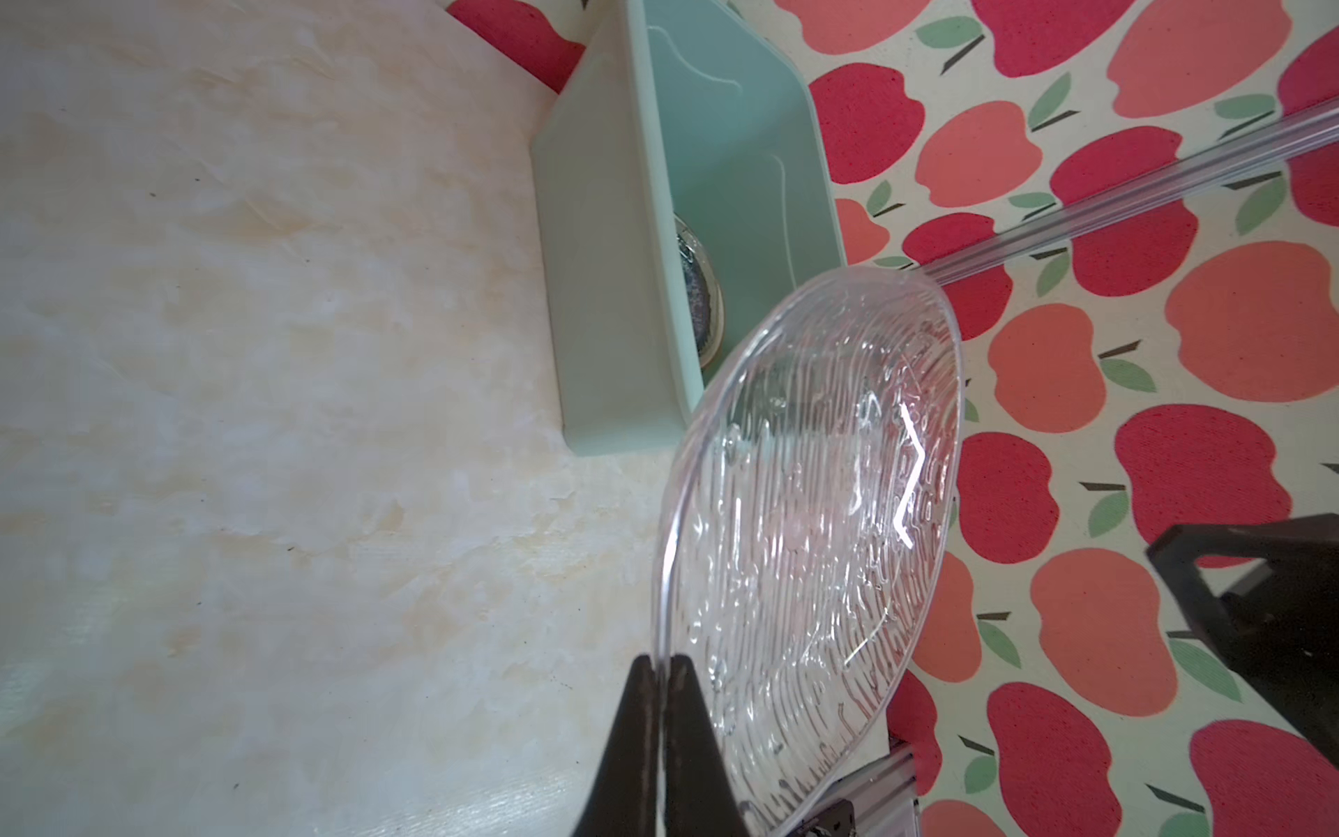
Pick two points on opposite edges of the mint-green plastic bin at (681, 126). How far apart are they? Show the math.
Real span: about 29.0 cm
Edges: (541, 235), (831, 200)
Apparent span = sqrt((831 - 541)^2 + (235 - 200)^2) = 292 px
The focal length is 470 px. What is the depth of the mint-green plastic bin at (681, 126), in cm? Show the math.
Depth = focal length * real span / apparent span = 470 * 29.0 / 292 = 46.7 cm
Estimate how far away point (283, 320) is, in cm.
31.1
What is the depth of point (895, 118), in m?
0.574
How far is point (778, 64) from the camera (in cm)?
45.5
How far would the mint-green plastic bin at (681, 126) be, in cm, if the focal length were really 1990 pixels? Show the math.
Depth = focal length * real span / apparent span = 1990 * 29.0 / 292 = 197.6 cm
